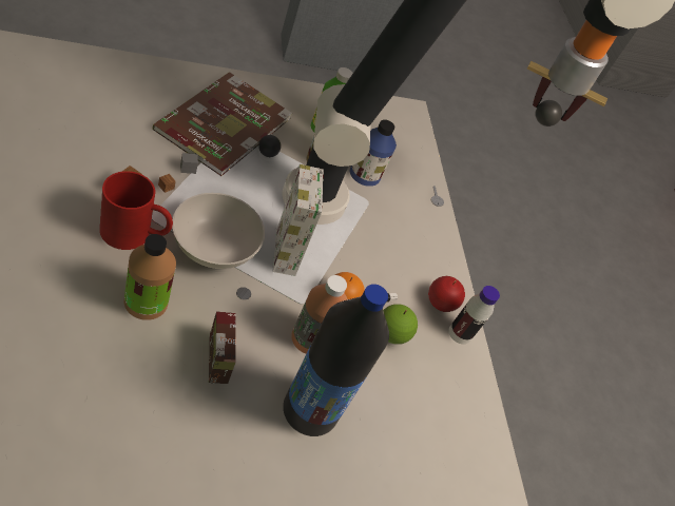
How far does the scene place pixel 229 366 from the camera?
1082 millimetres

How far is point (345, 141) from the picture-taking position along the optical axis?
1.224 metres

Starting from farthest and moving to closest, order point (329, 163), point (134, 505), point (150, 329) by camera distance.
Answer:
point (329, 163), point (150, 329), point (134, 505)

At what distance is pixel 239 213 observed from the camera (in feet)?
4.253

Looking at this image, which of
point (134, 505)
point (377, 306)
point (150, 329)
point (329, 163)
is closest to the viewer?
point (377, 306)

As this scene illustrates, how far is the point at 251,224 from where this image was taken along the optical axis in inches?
50.73

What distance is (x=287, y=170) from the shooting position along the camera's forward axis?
1.437 metres

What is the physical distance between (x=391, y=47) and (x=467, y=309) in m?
0.443

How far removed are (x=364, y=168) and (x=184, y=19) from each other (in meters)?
1.507

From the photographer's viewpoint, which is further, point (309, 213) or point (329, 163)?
point (329, 163)

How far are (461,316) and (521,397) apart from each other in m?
0.890

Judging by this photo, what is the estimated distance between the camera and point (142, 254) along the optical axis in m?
1.066

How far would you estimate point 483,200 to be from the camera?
2.515 metres

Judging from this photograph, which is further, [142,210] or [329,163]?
[329,163]

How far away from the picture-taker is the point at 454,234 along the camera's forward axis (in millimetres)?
1462

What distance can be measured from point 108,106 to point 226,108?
22.3cm

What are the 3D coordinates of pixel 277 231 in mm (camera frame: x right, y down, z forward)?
(-104, -38, 1311)

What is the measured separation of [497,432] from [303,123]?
72.4 centimetres

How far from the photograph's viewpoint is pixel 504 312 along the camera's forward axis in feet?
7.318

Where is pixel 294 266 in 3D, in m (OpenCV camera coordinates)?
(-0.072, 0.022, 1.261)

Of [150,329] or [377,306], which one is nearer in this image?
[377,306]

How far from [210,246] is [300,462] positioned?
399 mm

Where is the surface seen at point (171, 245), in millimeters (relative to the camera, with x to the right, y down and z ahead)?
(-278, -13, 1252)
